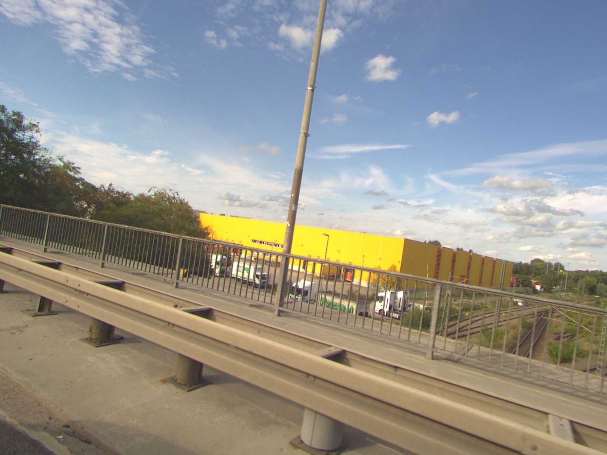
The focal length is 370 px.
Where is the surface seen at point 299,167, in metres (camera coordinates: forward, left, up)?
(6.42, 0.06, 0.99)

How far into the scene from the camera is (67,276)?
15.3ft

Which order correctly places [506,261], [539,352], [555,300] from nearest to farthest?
[555,300] < [539,352] < [506,261]

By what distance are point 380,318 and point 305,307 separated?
1031 centimetres

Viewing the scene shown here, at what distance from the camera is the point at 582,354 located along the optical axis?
160 feet

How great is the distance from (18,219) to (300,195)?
8984mm

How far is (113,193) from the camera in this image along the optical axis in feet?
136

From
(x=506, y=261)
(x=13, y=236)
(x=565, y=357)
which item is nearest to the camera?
(x=13, y=236)

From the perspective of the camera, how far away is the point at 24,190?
27.1 meters

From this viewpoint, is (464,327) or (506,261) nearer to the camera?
(506,261)

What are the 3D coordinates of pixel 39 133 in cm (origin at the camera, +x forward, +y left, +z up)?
(3016, 2017, 691)

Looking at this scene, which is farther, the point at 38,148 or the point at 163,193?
the point at 163,193

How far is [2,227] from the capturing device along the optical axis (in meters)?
11.3

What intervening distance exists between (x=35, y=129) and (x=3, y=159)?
3.15 meters

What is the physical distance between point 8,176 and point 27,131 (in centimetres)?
354

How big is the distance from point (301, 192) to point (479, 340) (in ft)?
164

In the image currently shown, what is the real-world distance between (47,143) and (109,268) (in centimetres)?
2592

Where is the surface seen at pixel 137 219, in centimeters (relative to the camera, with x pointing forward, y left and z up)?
(3770, 1615, 71)

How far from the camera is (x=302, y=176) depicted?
647cm

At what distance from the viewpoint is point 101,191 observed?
40226mm

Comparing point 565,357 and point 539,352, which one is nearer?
point 565,357

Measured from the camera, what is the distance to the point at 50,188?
92.2 ft

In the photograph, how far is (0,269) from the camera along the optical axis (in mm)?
4590
